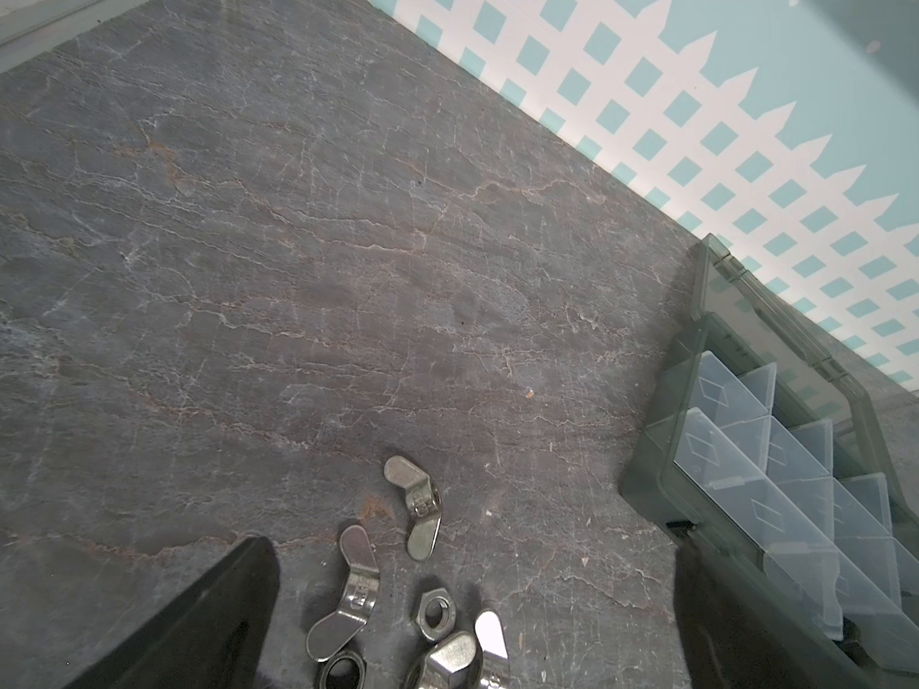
Move the jaws to point at the silver hex nut: how far each way?
2.3 centimetres to the left; 13.5 centimetres down.

How far into the scene is the silver hex nut, counting from the camera?
21.2 centimetres.

